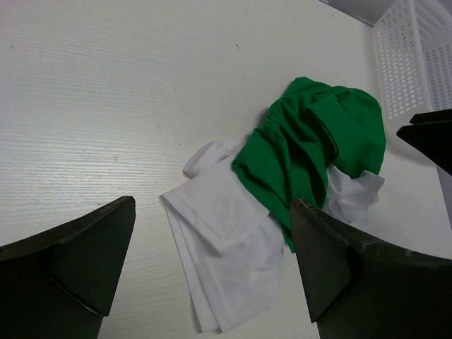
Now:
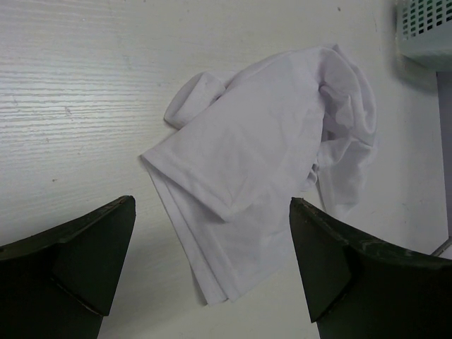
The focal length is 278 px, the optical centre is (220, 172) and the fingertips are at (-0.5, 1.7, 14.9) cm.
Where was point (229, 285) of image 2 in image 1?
[221, 315]
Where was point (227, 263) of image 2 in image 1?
[221, 294]
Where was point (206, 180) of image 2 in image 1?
[207, 219]
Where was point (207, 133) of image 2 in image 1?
[213, 182]
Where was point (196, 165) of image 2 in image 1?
[201, 206]
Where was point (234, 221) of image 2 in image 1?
[229, 256]
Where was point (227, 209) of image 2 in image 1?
[221, 243]
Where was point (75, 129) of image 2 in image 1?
[118, 170]
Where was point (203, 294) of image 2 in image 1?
[198, 322]
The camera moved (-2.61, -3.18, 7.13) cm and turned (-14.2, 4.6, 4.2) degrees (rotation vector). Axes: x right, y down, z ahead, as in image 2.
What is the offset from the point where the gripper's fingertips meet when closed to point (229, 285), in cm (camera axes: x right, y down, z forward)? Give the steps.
Same point in image 1: (221, 315)
Lens distortion: small
Corrected for the turn = (221, 315) rotated by (14.2, -4.6, -4.2) degrees = (207, 237)
Shift in y = 237 - 285 = -48 px
Pixels from centre = 237 - 172 = 65 px
Depth = (focal length * move down - pixels from centre * move ahead) / shift = (278 * (-3.18) - 65 * 7.13) / (-48) = (-884.04 - 463.45) / (-48) = -1347.49 / (-48) = 28.1 cm
Right of the camera = (x - centre x) * depth / focal length = (229 - 220) * 28.1 / 278 = 0.9 cm
Down from the camera = (y - centre y) * depth / focal length = (285 - 172) * 28.1 / 278 = 11.4 cm
Offset = (right, down, depth) - fingertips = (0.9, 11.4, 28.1) - (-0.5, 1.7, 14.9) = (1.4, 9.7, 13.2) cm
Is that point where the fingertips would close? no
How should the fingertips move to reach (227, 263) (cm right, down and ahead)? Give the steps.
Same point in image 1: (221, 294)
Lens distortion: small
Corrected for the turn = (221, 294) rotated by (14.2, -4.6, -4.2) degrees = (205, 219)
Shift in y = 219 - 263 = -44 px
Pixels from centre = 219 - 172 = 47 px
Depth = (focal length * move down - pixels from centre * move ahead) / shift = (278 * (-3.18) - 47 * 7.13) / (-44) = (-884.04 - 335.11) / (-44) = -1219.15 / (-44) = 27.7 cm
Right of the camera = (x - centre x) * depth / focal length = (227 - 220) * 27.7 / 278 = 0.7 cm
Down from the camera = (y - centre y) * depth / focal length = (263 - 172) * 27.7 / 278 = 9.1 cm
Offset = (right, down, depth) - fingertips = (0.7, 9.1, 27.7) - (-0.5, 1.7, 14.9) = (1.2, 7.4, 12.8) cm
Is that point where the fingertips would close? no
